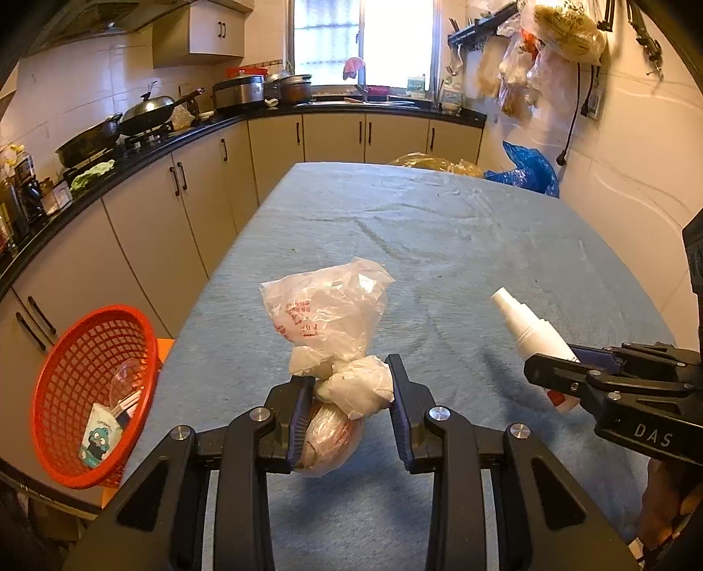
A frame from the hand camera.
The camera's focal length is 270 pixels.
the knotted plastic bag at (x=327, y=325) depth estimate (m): 0.098
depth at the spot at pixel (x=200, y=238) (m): 1.117
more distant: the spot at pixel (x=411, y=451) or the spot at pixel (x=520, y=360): spot at pixel (x=520, y=360)
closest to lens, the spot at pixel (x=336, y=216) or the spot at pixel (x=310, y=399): spot at pixel (x=310, y=399)
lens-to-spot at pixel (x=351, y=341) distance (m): 0.101
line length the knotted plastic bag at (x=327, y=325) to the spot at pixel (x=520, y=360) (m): 0.191
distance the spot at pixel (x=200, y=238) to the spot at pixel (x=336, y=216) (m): 1.028
